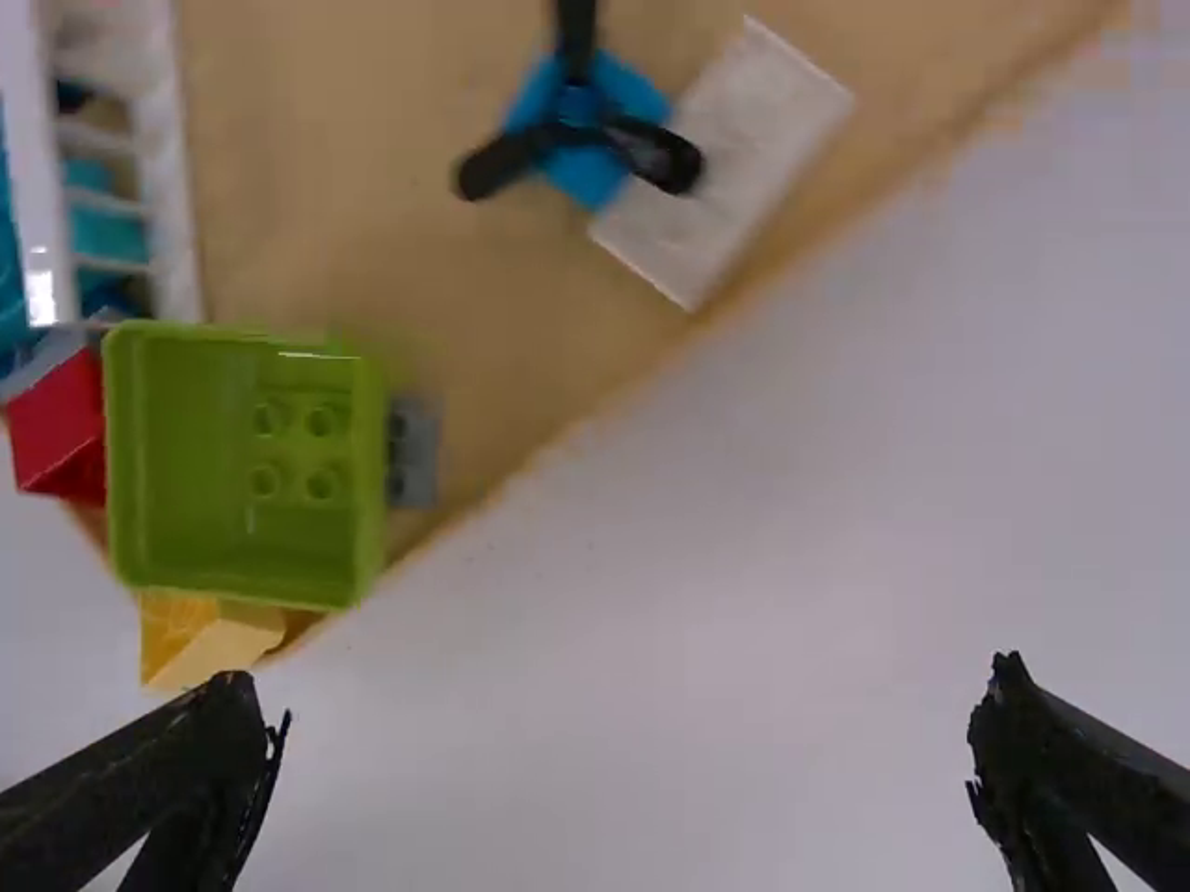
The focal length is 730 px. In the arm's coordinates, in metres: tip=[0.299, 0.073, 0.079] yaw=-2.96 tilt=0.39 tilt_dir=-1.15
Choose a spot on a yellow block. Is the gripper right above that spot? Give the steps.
Yellow block: pixel (214, 638)
Going straight down, the gripper lands at: (653, 543)
Gap right in the picture ≈ -0.112 m
Gap up in the picture ≈ -0.020 m
Picture right, in the arm's axes = (cos(yaw), sin(yaw)) = (cos(-2.96), sin(-2.96)) = (-0.984, -0.181)
Picture up, in the arm's axes = (-sin(yaw), cos(yaw)) = (0.181, -0.984)
Move = gap right × picture right + gap up × picture up = -0.112 × (-0.984, -0.181) + (-0.020) × (0.181, -0.984) = (0.107, 0.040) m
New position = tip + move = (0.299, 0.073) + (0.107, 0.040) = (0.406, 0.113) m
Length of the move = √(0.107² + 0.040²) = 0.114 m
Lined up (within 0.02 m)? 0.114 ≥ 0.02, so no
